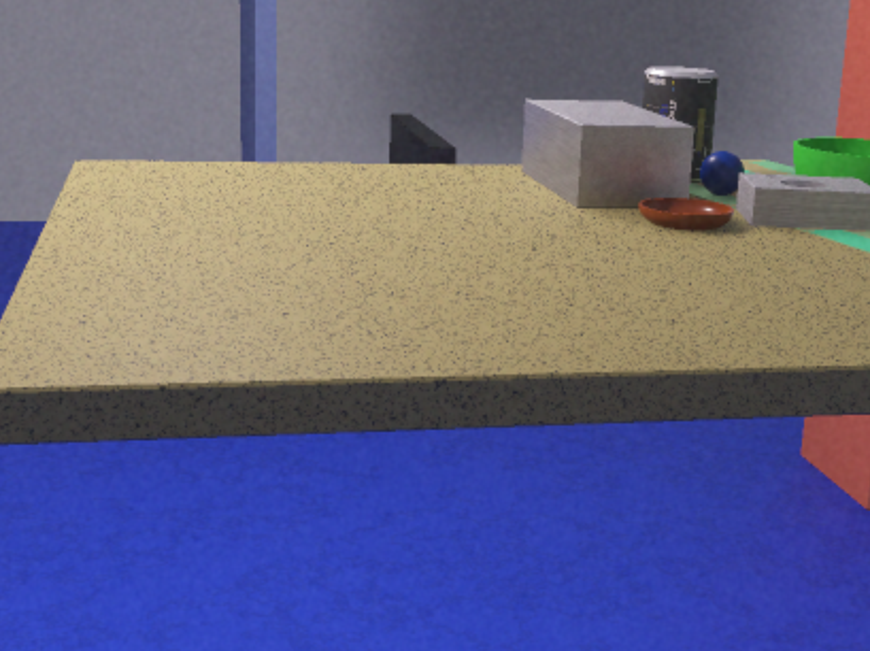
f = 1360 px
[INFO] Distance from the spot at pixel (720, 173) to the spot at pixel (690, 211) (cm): 11.0 cm
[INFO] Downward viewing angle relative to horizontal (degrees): 15 degrees
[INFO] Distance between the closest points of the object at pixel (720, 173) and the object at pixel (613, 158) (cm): 3.8 cm
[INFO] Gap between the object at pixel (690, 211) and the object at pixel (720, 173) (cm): 10.1 cm
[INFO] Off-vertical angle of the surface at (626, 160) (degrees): 0 degrees
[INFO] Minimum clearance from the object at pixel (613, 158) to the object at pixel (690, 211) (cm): 2.9 cm
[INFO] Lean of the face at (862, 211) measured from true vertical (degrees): 0 degrees
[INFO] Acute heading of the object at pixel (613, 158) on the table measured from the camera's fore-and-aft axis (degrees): 11 degrees
